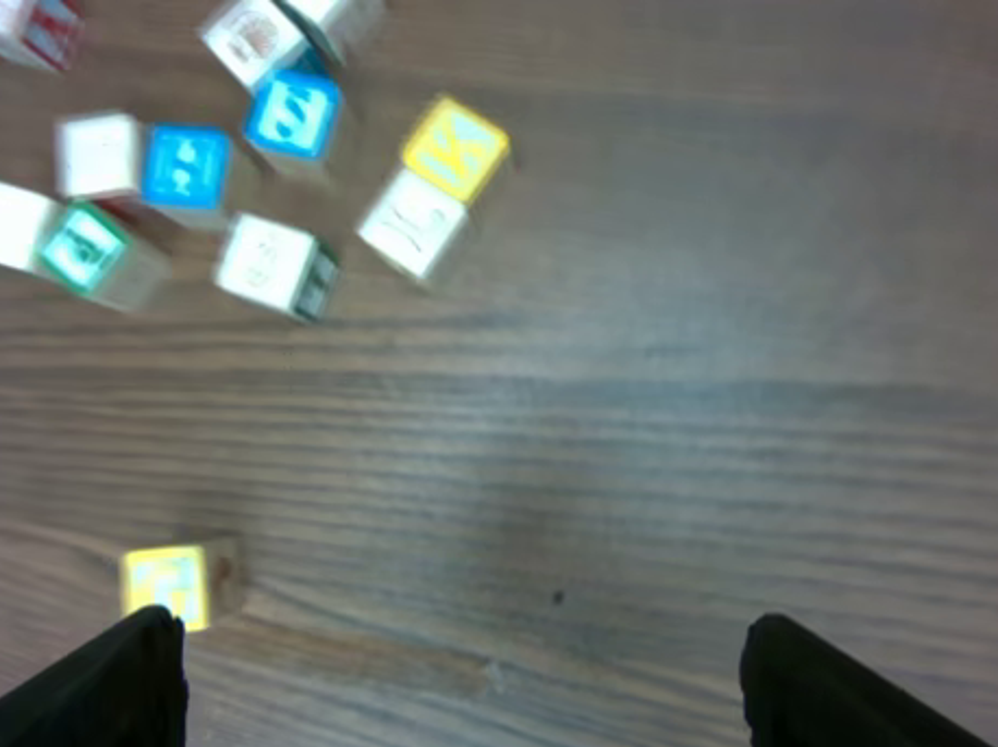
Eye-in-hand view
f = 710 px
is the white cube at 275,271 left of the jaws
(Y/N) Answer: Y
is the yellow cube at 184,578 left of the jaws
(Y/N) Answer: Y
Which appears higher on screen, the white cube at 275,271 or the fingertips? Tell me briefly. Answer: The white cube at 275,271 is higher in the photo.
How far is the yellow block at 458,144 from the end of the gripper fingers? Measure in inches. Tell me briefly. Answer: 8.0in, roughly.
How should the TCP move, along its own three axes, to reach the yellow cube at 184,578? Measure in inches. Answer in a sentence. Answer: You'd move 4.2in left, 3.7in down and 5.0in forward.
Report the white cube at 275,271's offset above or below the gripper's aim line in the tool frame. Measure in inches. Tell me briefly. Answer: 0.1in up.
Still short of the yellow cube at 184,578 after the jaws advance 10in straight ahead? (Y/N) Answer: N
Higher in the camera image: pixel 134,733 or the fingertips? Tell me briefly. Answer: In the camera image, the fingertips appear higher than pixel 134,733.
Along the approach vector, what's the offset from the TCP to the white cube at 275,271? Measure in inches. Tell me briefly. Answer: 7.1in along the approach axis.
